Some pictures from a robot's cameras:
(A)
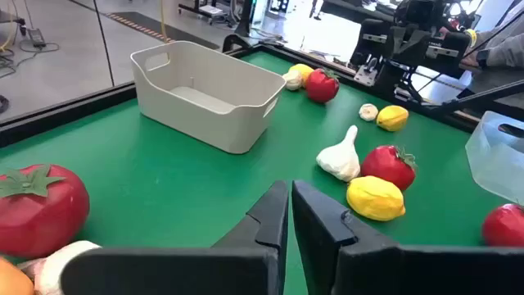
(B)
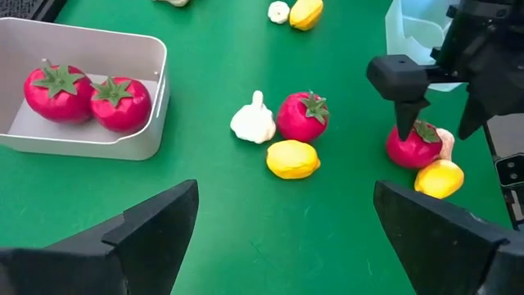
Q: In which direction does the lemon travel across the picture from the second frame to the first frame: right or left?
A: right
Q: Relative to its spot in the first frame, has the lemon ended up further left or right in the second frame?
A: left
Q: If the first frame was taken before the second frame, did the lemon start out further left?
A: no
